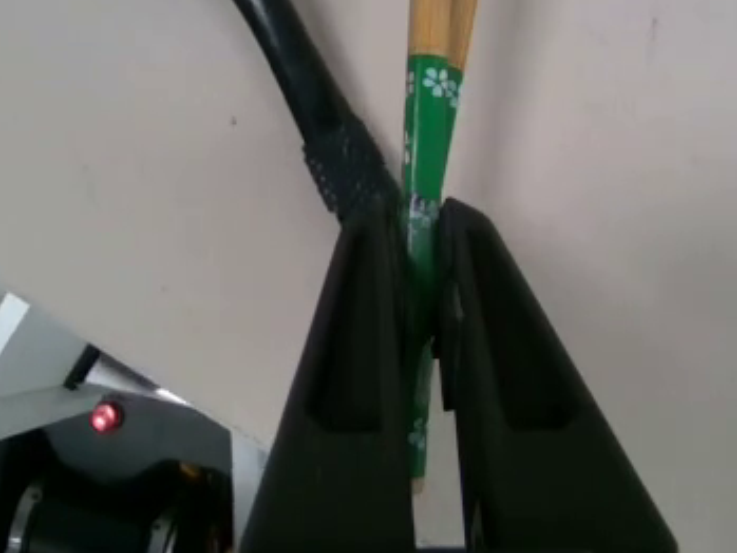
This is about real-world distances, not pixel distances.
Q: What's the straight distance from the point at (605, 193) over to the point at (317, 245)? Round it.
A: ~7 cm
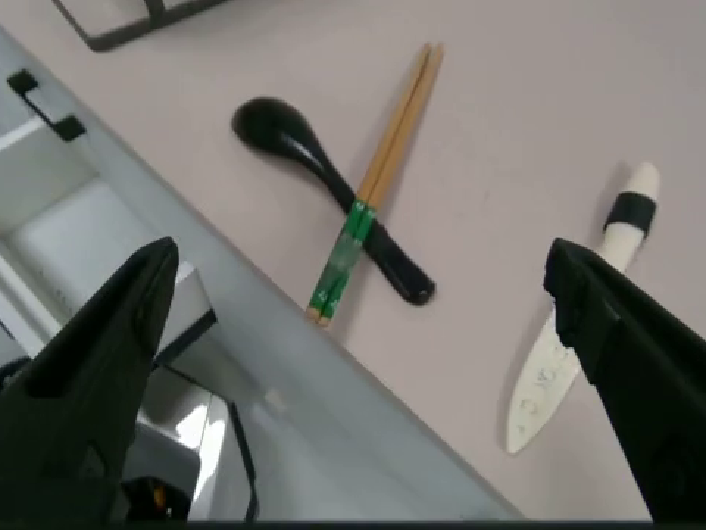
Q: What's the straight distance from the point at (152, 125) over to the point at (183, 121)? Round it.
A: ~2 cm
